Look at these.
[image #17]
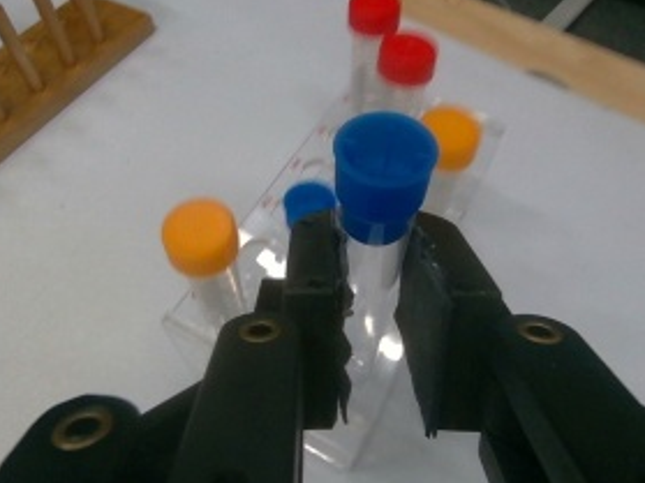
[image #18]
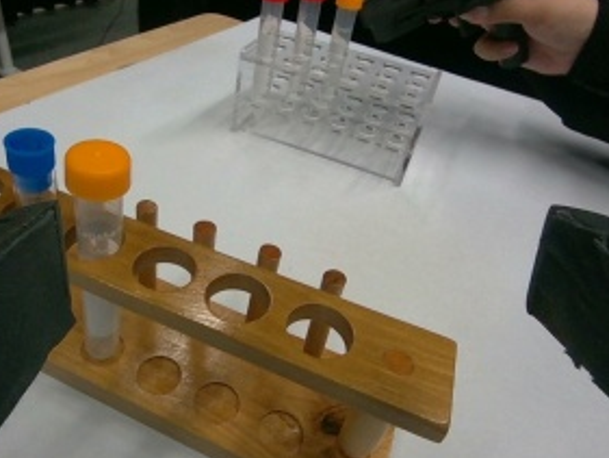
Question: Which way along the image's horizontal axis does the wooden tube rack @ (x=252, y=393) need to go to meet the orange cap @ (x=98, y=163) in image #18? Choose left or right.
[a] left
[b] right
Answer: a

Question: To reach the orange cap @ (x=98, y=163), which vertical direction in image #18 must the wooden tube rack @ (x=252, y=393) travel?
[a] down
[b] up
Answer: b

